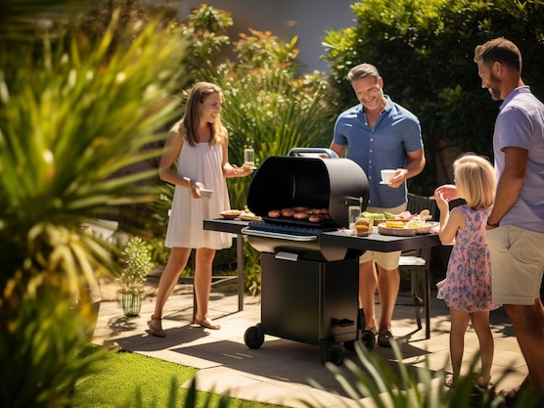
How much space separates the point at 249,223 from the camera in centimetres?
594

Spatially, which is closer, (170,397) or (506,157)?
(170,397)

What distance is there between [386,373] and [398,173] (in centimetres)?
383

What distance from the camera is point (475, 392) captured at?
4.80 metres

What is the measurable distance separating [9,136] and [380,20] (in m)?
7.63

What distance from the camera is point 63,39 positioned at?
1.58 m

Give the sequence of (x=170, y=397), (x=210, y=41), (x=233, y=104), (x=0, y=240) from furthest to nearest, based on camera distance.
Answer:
(x=210, y=41) → (x=233, y=104) → (x=170, y=397) → (x=0, y=240)

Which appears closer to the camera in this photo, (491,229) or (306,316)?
(491,229)

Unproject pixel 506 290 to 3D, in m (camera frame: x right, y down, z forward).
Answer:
(1.22, 0.45, 4.58)

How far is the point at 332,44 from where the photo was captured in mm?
9181

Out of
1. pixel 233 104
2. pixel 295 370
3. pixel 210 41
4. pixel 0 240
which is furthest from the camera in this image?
pixel 210 41

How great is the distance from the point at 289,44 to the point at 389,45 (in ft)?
12.9

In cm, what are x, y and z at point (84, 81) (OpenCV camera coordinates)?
(-30, -20, 143)

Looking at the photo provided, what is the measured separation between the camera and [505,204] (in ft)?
15.0

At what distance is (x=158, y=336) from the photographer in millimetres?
6486

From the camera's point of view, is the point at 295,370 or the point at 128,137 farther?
the point at 295,370

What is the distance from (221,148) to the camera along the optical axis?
673 centimetres

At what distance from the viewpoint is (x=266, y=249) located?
5.91 meters

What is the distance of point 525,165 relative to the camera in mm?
4565

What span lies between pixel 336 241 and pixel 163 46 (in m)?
3.92

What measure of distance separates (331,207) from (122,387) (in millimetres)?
1660

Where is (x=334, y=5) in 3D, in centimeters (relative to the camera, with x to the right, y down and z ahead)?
(86, -274, 1217)

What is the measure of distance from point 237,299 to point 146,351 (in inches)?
82.7
